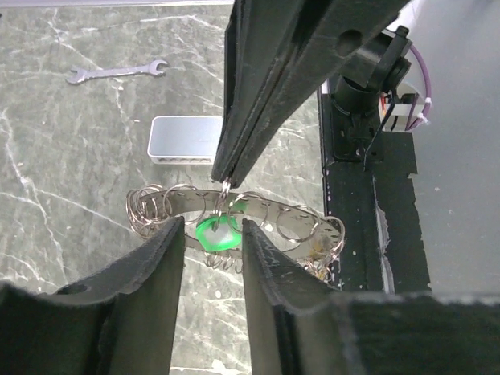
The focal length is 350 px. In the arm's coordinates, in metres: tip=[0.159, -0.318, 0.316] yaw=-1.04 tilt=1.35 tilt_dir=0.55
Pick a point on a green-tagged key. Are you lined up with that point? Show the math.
Green-tagged key: pixel (217, 236)
Spot straight below the gripper: (241, 311)
Error right in the picture: about -0.003 m
Error up in the picture: about 0.007 m
Picture right, in the arm's axes = (cos(yaw), sin(yaw)) = (cos(-1.04), sin(-1.04)) = (0.506, -0.862)
Picture up, in the arm's axes = (-sin(yaw), cos(yaw)) = (0.862, 0.506)
Move = error right * picture right + error up * picture up = -0.003 * (0.506, -0.862) + 0.007 * (0.862, 0.506) = (0.005, 0.006) m
New position = tip + move = (0.159, -0.318) + (0.005, 0.006) = (0.164, -0.312) m
Length of the move = sqrt(0.005^2 + 0.006^2) = 0.008 m
Lined up (within 0.02 m)? 0.008 < 0.02, so yes
